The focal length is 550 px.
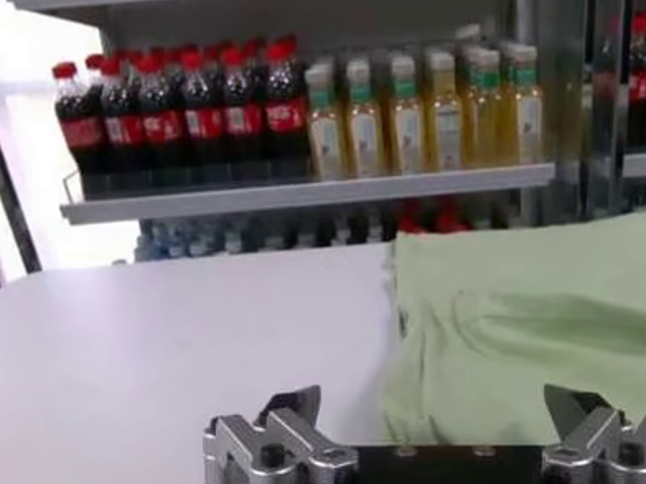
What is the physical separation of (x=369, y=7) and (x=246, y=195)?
0.53 meters

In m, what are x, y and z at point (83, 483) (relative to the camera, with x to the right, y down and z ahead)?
(-0.104, 0.106, 0.249)

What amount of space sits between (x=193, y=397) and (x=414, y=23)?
1114 mm

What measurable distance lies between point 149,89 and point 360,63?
36.6 cm

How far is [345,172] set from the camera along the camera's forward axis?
998mm

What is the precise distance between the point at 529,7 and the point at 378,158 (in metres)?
0.54

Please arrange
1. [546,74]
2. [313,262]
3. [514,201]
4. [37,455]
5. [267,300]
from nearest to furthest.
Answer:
[37,455]
[267,300]
[313,262]
[546,74]
[514,201]

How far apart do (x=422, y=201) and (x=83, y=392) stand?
0.92 m

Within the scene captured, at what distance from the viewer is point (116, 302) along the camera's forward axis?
16.68 inches

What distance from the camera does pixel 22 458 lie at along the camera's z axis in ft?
0.89

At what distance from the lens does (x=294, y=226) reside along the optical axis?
125.4 cm

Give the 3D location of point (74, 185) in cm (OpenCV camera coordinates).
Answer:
(-45.5, -10.4, 108.8)

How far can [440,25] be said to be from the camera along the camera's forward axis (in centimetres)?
121.4

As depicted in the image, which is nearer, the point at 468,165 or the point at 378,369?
the point at 378,369

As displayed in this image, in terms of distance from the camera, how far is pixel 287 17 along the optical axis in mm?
1233

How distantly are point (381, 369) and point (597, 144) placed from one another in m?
0.71

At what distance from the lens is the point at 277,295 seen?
39.8 cm

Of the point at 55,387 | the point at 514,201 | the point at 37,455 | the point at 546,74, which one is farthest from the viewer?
the point at 514,201

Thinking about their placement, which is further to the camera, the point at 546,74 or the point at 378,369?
the point at 546,74

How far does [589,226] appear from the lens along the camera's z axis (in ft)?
1.38

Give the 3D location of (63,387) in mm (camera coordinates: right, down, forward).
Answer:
(-145, 83, 325)

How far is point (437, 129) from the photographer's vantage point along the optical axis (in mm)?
958

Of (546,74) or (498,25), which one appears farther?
(498,25)
